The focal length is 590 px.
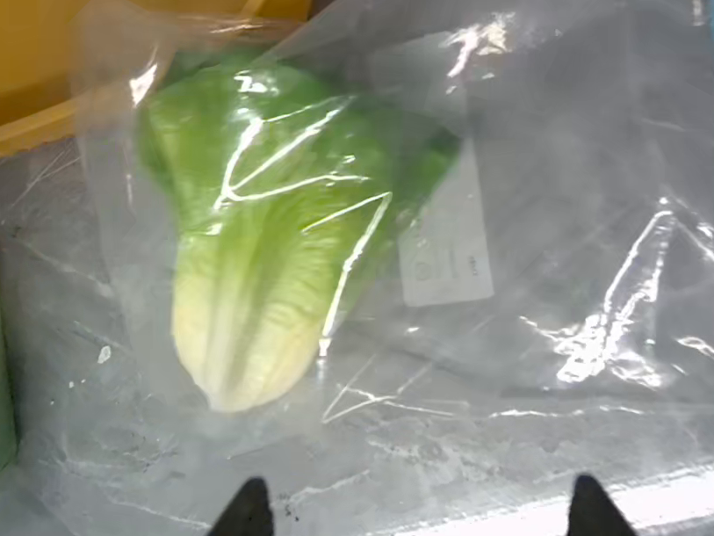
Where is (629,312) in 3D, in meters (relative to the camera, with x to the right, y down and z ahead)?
(0.133, 0.019, 0.283)

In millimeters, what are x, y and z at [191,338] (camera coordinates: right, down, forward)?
(-84, 31, 319)

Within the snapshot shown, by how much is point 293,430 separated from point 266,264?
0.374 ft

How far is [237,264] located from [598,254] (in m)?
0.18

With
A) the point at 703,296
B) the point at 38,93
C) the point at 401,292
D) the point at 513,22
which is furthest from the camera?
the point at 38,93

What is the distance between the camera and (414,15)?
317mm

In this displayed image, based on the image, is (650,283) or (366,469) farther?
(366,469)

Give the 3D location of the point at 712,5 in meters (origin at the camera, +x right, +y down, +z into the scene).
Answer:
(0.168, -0.115, 0.252)

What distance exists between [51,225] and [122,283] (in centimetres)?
8.5

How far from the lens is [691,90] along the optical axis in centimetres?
26.1

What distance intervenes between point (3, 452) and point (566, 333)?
0.39 meters

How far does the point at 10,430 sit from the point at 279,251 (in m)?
0.28

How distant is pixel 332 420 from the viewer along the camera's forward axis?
357 millimetres

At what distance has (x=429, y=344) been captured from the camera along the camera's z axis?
0.33 meters

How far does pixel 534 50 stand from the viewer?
290mm

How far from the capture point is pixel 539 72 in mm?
290

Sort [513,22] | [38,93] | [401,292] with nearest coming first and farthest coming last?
[513,22]
[401,292]
[38,93]

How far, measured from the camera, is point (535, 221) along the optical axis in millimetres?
298

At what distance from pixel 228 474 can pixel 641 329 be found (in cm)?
25.6

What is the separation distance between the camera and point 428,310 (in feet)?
1.07

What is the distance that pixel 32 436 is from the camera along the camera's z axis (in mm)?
464

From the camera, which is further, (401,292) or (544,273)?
(401,292)
